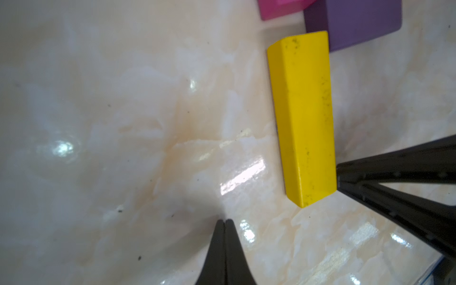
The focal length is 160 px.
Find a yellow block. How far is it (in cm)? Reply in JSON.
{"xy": [298, 55], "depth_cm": 8.2}
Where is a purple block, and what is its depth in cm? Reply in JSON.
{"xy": [355, 21], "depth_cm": 8.9}
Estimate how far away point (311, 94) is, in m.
0.09
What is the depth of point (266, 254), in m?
0.11
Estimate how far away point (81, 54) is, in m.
0.07
